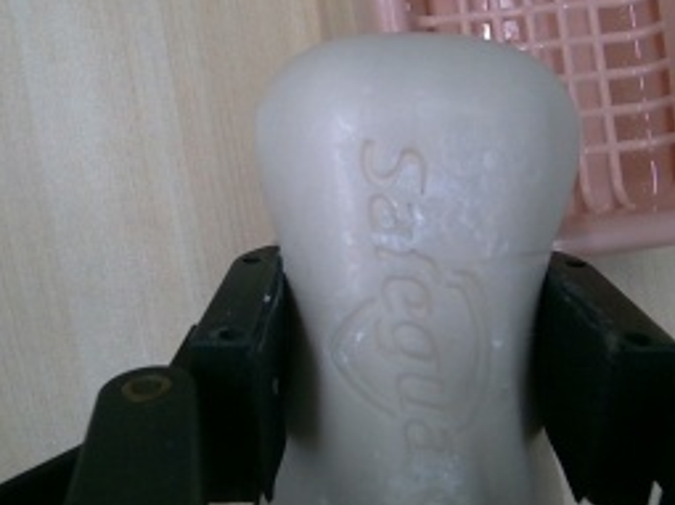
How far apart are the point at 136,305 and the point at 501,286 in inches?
4.84

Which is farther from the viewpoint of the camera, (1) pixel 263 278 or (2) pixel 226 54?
(2) pixel 226 54

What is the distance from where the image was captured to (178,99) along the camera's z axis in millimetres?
165

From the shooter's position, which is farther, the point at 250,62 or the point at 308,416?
the point at 250,62

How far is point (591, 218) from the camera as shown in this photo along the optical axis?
0.451 feet

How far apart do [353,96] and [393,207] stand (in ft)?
0.048

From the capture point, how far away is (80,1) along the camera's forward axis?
165mm

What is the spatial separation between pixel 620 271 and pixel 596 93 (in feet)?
0.170

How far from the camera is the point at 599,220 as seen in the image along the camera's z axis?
0.137 meters

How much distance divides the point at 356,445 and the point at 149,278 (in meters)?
0.112

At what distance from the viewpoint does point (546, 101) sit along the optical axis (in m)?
0.073

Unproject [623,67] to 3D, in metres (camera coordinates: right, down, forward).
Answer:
(0.079, -0.051, 0.156)

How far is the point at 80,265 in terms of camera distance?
165 mm

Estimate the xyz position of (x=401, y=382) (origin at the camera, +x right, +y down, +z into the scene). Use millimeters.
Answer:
(8, 15, 68)

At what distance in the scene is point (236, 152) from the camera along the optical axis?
0.543 feet

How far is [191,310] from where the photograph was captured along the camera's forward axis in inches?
6.50
